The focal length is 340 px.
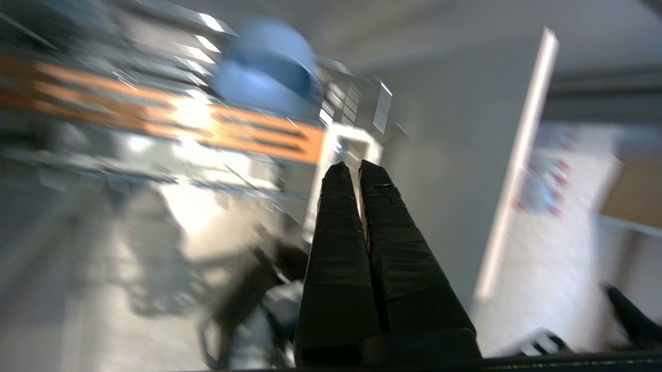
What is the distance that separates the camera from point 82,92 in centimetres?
37.0

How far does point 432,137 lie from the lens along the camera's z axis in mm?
418

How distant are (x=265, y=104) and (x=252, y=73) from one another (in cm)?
4.0

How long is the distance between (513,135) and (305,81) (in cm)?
23.4

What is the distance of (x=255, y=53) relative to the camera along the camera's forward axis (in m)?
0.39

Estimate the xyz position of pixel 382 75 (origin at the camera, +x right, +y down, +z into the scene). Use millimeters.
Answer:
(89, -195, 570)

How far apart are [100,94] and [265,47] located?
7.57 inches

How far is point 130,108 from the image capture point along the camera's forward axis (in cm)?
38.0

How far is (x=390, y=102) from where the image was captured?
20.92 inches

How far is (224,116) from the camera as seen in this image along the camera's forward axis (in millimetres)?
413

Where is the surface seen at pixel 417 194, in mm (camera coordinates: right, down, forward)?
(111, 4, 425)

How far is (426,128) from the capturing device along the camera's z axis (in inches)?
16.98

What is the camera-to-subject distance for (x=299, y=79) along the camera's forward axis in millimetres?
404

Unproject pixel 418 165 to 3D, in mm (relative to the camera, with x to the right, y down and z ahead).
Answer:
(114, -33, 432)

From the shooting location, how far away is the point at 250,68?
0.40m
